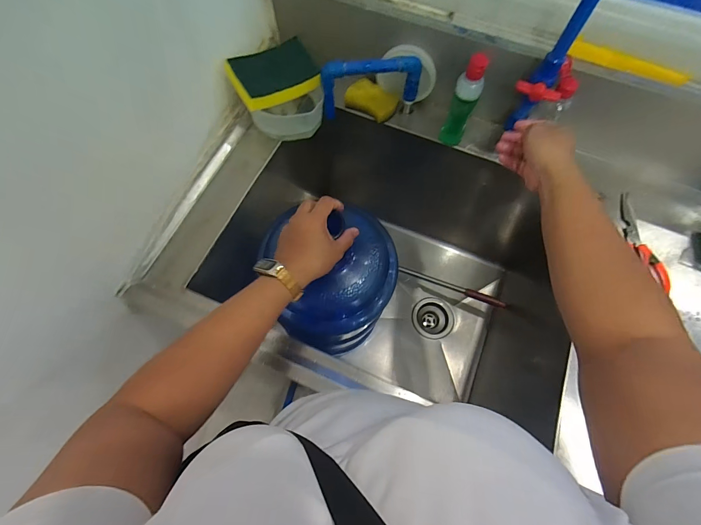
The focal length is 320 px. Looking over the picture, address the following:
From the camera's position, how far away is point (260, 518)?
16.7cm

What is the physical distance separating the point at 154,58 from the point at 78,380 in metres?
0.489

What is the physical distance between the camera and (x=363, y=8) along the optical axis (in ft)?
1.855

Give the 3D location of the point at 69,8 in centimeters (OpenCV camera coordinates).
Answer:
(-31.3, -28.3, 36.2)

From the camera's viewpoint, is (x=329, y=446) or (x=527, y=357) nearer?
(x=329, y=446)

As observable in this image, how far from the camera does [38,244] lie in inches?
14.13

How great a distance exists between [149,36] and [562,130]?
1.912 feet

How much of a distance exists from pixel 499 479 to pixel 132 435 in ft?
0.888

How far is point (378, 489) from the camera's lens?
0.201 meters

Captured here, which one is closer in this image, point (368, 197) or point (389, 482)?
point (389, 482)

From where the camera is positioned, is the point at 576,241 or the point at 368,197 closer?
the point at 576,241

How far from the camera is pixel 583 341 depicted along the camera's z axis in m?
0.310

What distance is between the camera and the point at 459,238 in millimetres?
1029

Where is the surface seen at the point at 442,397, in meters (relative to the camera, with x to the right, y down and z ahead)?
(0.233, 0.339, 0.819)

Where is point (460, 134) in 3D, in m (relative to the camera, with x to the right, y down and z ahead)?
(0.211, -0.245, 0.624)

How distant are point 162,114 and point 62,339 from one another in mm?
359

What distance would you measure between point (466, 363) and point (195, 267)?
0.708 meters

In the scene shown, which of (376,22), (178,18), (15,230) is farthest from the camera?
(376,22)

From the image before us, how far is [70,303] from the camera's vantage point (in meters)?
0.428

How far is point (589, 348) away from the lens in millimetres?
302

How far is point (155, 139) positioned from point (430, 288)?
2.450ft

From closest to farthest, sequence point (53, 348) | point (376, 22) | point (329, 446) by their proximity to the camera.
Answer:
1. point (329, 446)
2. point (53, 348)
3. point (376, 22)

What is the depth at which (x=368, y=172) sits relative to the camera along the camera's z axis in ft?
3.310
